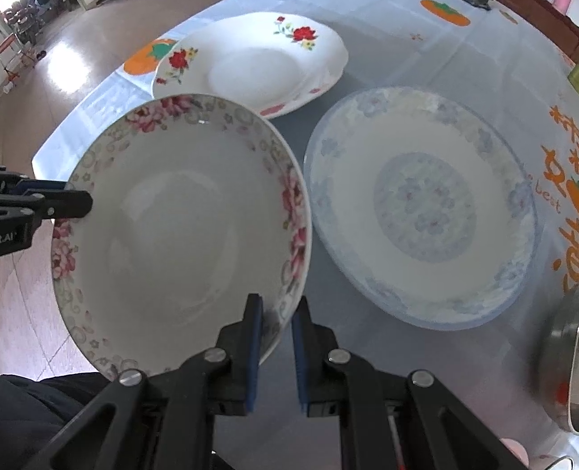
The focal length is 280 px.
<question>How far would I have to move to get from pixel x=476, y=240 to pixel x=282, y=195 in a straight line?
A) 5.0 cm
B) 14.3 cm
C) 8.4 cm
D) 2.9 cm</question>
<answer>B)</answer>
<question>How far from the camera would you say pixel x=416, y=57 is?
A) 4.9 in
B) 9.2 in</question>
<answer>B)</answer>
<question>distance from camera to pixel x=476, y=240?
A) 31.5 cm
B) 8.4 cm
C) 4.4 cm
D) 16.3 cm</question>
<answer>D)</answer>
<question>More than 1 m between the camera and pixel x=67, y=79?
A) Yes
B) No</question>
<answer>A)</answer>
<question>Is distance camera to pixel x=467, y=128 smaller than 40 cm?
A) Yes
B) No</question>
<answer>A)</answer>
